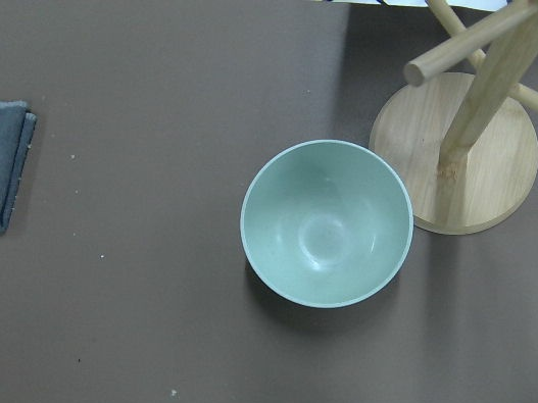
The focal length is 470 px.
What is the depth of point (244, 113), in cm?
44.6
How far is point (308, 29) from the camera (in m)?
0.459
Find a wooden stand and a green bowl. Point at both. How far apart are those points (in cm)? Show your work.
Wooden stand: at (454, 133), depth: about 36.6 cm
Green bowl: at (328, 213), depth: about 41.4 cm
Difference in the image plane: about 11.5 cm
Depth difference = 41.4 - 36.6 = 4.8 cm
Distance = sqrt(difference in the image plane^2 + depth difference^2) = sqrt(11.5^2 + 4.8^2) = 12.5 cm
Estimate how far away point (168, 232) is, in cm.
42.9
